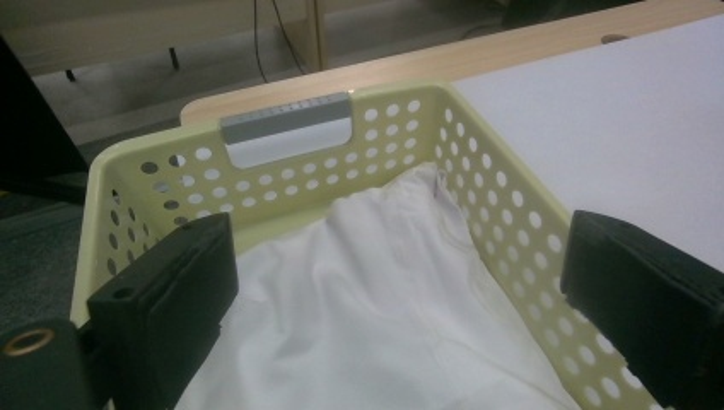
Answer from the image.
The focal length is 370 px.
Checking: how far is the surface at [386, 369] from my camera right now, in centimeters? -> I'd say 18.8 cm.
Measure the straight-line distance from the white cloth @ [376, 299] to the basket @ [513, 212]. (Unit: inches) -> Somewhere around 3.6 in.
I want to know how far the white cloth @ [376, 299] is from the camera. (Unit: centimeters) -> Its depth is about 21.7 cm.
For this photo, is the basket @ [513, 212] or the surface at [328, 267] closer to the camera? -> That's the basket @ [513, 212].
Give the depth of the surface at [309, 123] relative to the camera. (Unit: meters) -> 0.225 m from the camera.
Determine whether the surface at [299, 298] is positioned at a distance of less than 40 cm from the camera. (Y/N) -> Y
